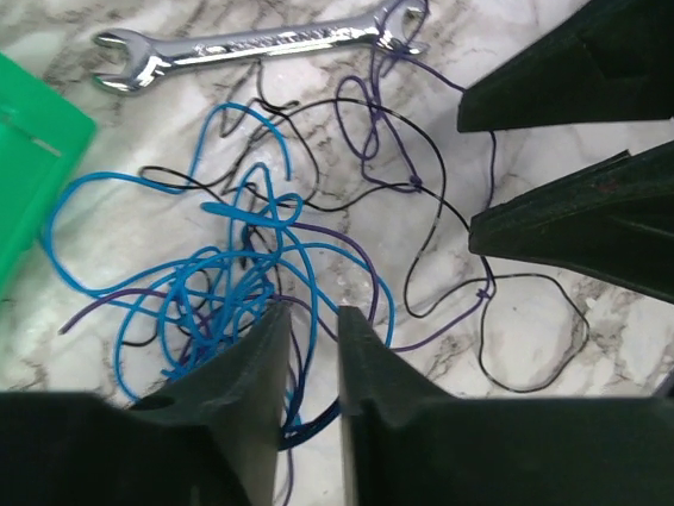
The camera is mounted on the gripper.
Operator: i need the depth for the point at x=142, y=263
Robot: 7 in or so.
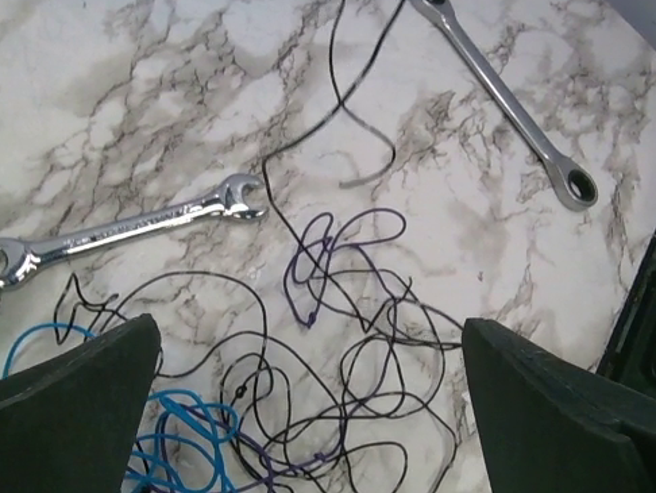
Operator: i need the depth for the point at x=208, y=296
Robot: 11 in or so.
